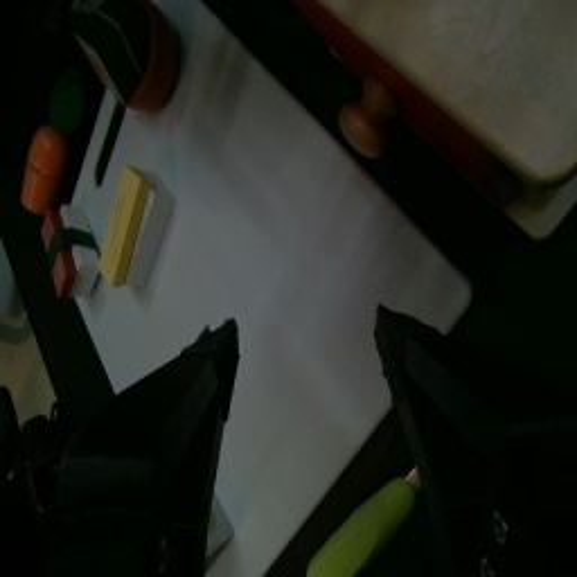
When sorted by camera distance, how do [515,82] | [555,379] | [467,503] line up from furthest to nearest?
1. [555,379]
2. [467,503]
3. [515,82]

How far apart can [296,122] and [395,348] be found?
14.4 cm

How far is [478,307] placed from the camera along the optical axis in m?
0.165

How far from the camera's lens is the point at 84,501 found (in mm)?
70

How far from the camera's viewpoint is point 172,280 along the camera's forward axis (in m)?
0.295

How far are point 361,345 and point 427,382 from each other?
95 mm

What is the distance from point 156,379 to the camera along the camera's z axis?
0.316ft

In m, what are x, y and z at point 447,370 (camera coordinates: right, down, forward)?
(0.042, 0.016, 0.092)

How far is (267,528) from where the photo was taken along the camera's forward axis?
23.3 cm

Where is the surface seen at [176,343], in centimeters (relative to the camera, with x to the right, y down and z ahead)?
(-9.1, 3.3, 29.1)

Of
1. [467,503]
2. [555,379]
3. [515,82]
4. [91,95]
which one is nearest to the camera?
[515,82]

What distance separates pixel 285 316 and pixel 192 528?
0.136 meters

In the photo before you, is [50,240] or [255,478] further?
[50,240]

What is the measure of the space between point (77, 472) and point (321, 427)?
15.8cm

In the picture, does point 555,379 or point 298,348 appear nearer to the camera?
point 555,379

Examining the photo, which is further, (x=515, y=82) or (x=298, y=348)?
(x=298, y=348)

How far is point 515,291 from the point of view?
157 millimetres

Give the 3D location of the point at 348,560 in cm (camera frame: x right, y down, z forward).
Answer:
(3.3, 11.1, 19.2)

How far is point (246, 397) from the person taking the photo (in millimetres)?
245

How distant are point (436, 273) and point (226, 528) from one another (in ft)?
0.633

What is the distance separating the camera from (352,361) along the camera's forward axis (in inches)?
7.87

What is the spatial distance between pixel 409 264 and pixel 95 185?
33.2cm

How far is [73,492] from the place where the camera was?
70 mm
